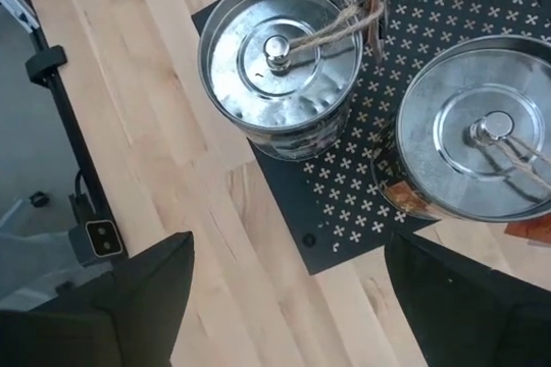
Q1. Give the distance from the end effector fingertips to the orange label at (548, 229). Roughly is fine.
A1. approx 111 mm

